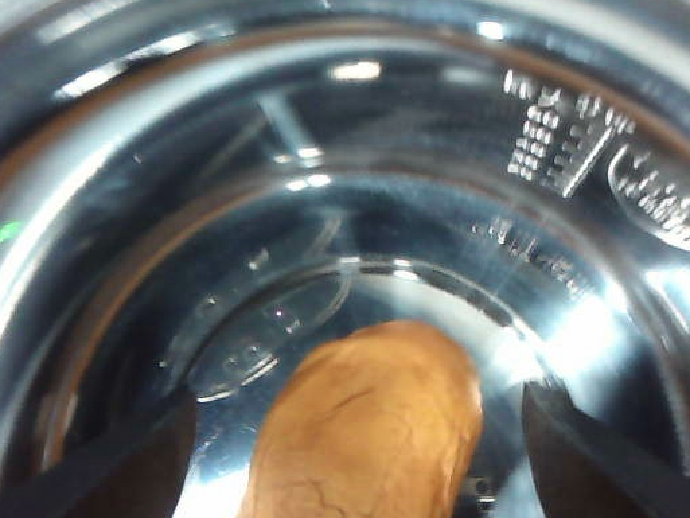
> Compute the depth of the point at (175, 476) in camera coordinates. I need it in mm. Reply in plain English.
Approximately 113 millimetres.
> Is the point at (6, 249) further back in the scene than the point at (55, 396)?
No
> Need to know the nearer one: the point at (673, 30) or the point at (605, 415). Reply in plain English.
Pretty sure it's the point at (673, 30).
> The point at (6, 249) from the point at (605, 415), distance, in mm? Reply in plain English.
Roughly 164 millimetres in a straight line.
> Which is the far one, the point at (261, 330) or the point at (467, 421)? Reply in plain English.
The point at (261, 330) is farther.
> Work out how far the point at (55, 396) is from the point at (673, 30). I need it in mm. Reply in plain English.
That's roughly 180 millimetres.
